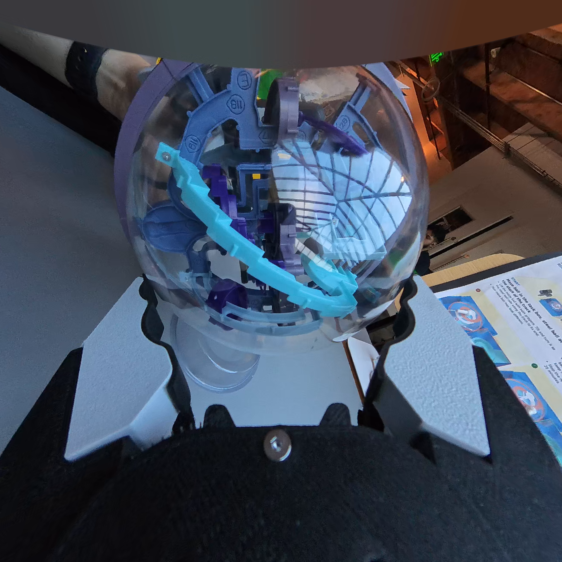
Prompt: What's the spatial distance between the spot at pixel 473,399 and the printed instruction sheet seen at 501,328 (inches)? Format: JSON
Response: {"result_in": 17}

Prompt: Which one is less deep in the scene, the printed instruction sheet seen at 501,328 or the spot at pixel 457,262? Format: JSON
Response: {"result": "printed instruction sheet seen at 501,328"}

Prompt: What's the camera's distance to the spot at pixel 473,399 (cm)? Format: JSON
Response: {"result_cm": 6}

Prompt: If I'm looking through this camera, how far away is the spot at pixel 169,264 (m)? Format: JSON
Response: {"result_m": 0.10}

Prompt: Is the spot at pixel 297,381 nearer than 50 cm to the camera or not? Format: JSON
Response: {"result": true}

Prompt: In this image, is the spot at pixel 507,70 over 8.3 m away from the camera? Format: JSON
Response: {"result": false}

